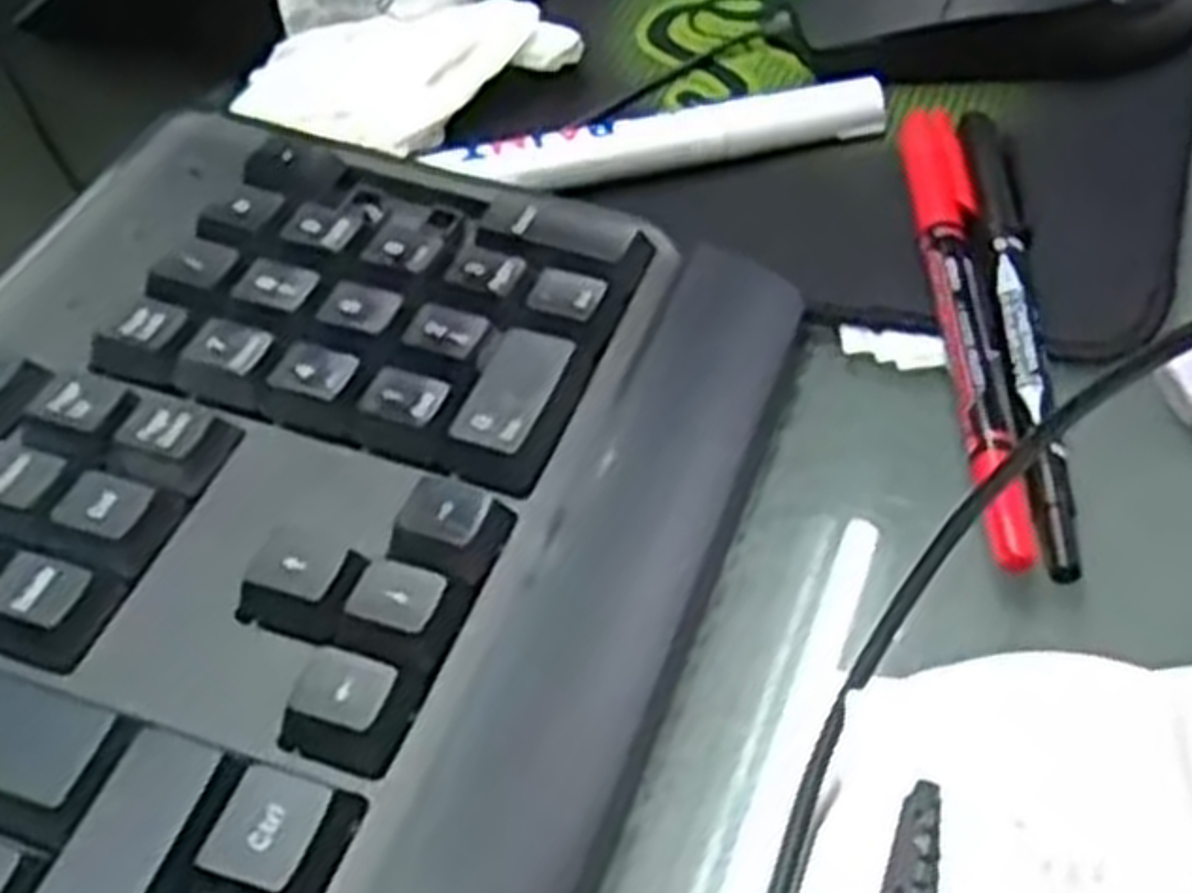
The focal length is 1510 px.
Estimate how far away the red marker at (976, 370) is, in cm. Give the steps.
Opposite edges: (924, 108), (1021, 574)
Physical size across the line of sight ≈ 10.8 cm
Apparent size = √((1021 - 924)² + (574 - 108)²) = 476 px
Distance = focal length × physical size / apparent size = 1510 × 10.8 / 476 = 34.3 cm
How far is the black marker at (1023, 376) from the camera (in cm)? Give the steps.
Opposite edges: (982, 113), (1068, 583)
Physical size across the line of sight ≈ 10.8 cm
Apparent size = √((1068 - 982)² + (583 - 113)²) = 478 px
Distance = focal length × physical size / apparent size = 1510 × 10.8 / 478 = 34.1 cm
